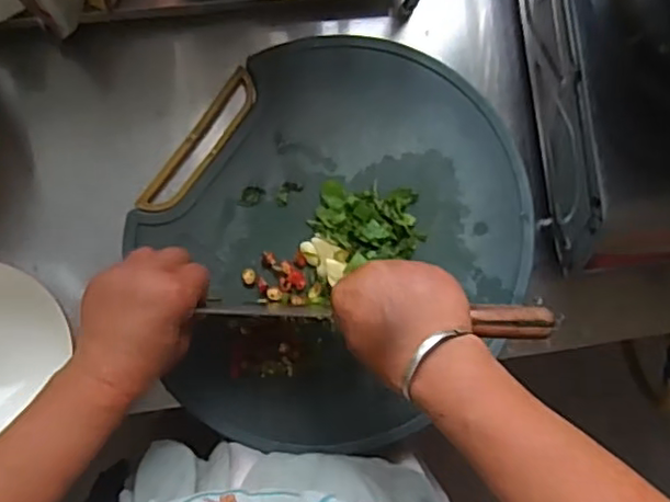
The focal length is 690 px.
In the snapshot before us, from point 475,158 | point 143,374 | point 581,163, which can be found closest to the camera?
point 143,374

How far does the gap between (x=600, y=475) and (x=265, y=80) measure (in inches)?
15.67

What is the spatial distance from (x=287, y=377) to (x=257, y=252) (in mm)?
110

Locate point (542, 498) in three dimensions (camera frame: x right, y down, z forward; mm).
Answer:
(112, 133, 375)

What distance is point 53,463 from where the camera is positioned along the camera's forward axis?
1.322ft

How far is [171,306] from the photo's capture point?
0.462 meters

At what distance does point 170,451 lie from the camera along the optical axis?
56.1 cm

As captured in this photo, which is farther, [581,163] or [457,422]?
[581,163]

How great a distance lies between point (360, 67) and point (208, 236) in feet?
0.640

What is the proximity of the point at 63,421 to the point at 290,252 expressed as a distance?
24.0 cm

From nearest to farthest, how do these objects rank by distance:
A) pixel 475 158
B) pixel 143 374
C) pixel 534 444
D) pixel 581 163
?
pixel 534 444, pixel 143 374, pixel 581 163, pixel 475 158

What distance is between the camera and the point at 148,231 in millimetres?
578

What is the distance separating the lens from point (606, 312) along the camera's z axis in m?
0.642

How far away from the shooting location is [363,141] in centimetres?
60.1

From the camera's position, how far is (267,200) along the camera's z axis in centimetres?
59.0

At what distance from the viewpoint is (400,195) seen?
0.593 m

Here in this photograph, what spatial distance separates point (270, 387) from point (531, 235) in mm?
266

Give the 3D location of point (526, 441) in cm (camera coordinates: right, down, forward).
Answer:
(10.6, 10.5, 38.4)

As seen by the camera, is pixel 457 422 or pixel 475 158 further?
pixel 475 158

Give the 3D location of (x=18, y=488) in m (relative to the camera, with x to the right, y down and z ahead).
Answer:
(-0.183, 0.137, 0.388)

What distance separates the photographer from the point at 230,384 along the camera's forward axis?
57.4cm

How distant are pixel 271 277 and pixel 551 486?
289mm

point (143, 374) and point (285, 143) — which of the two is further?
point (285, 143)
